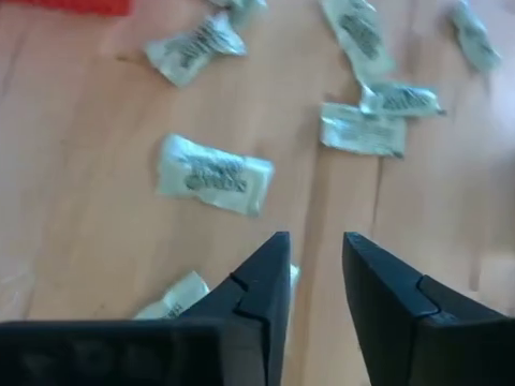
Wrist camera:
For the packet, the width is 30 millimeters.
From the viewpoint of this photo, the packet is 193 millimeters away.
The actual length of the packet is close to 61 millimeters.
